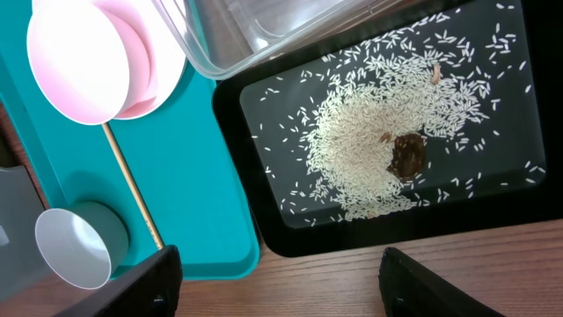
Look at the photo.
Is the rice-strewn shallow black tray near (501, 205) further left than the gripper is? True or false?

false

Along the approach direction, how far is the rice-strewn shallow black tray past the fingertips?

5.5 inches

